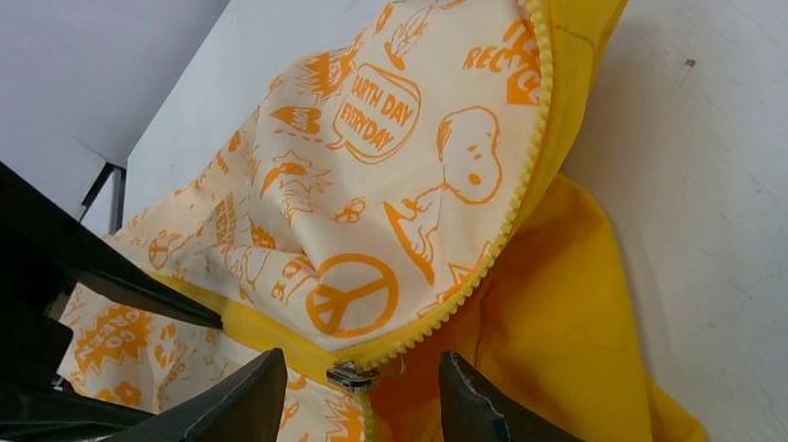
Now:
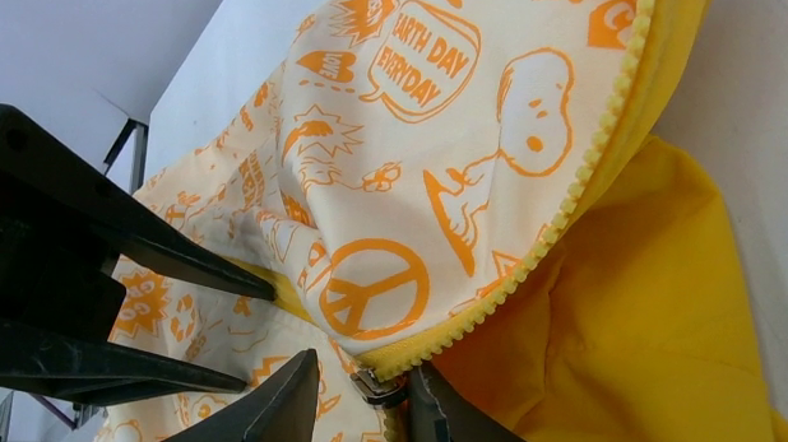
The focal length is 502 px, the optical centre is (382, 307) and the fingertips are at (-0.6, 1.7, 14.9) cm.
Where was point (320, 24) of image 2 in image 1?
[288, 83]
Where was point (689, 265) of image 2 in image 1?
[582, 274]
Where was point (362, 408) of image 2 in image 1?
[330, 407]
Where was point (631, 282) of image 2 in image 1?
[540, 289]
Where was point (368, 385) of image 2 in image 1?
[347, 375]
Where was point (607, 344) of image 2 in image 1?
[525, 339]
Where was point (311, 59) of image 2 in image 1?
[283, 112]
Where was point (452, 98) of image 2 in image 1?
[402, 143]
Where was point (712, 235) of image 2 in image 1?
[599, 250]
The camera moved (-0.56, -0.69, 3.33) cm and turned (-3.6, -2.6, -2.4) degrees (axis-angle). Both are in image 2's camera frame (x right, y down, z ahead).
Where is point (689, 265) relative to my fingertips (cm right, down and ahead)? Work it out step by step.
In image 1: (582, 274)
Lens distortion: small
Without the rotation = (582, 274) rotated by (3.6, 2.6, 2.4) degrees = (612, 250)
Disparity in x = 612 - 689 = -77 px
Pixels from centre = 612 - 382 = 230 px
Depth = (focal length * move right - pixels from centre * move ahead) / disparity = (502 * (-0.56) - 230 * 3.33) / (-77) = (-281.12 - 765.9) / (-77) = -1047.02 / (-77) = 13.6 cm
Right of the camera = (x - centre x) * depth / focal length = (689 - 382) * 13.6 / 502 = 8.3 cm
Down from the camera = (y - centre y) * depth / focal length = (265 - 307) * 13.6 / 502 = -1.1 cm
Offset = (right, down, depth) - fingertips = (8.3, -1.1, 13.6) - (-0.6, 1.7, 14.9) = (8.9, -2.8, -1.3) cm
Is that point where the fingertips would close? no
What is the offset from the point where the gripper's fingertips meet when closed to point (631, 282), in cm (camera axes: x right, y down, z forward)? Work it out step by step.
In image 1: (540, 289)
Lens distortion: small
Without the rotation = (540, 289) rotated by (3.6, 2.6, 2.4) degrees = (567, 264)
Disparity in x = 567 - 631 = -64 px
Pixels from centre = 567 - 382 = 185 px
Depth = (focal length * move right - pixels from centre * move ahead) / disparity = (502 * (-0.56) - 185 * 3.33) / (-64) = (-281.12 - 616.05) / (-64) = -897.17 / (-64) = 14.0 cm
Right of the camera = (x - centre x) * depth / focal length = (631 - 382) * 14.0 / 502 = 6.9 cm
Down from the camera = (y - centre y) * depth / focal length = (282 - 307) * 14.0 / 502 = -0.7 cm
Offset = (right, down, depth) - fingertips = (6.9, -0.7, 14.0) - (-0.6, 1.7, 14.9) = (7.5, -2.4, -0.9) cm
Is that point where the fingertips would close? no
